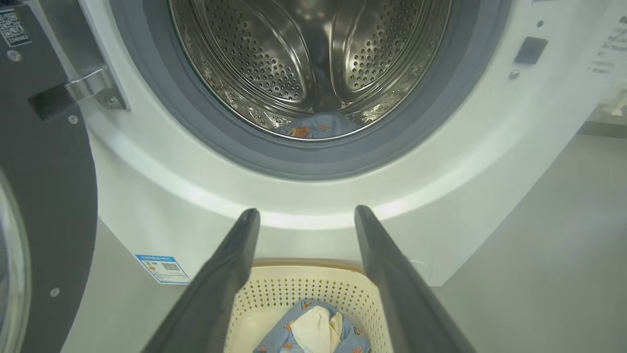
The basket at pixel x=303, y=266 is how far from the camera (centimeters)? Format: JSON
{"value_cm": 38.9}
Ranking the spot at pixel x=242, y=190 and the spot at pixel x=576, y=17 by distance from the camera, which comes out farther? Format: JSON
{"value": "spot at pixel x=242, y=190"}
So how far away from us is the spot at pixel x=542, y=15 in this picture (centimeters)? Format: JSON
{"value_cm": 18.3}
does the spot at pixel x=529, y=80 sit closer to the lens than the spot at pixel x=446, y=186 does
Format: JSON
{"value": true}
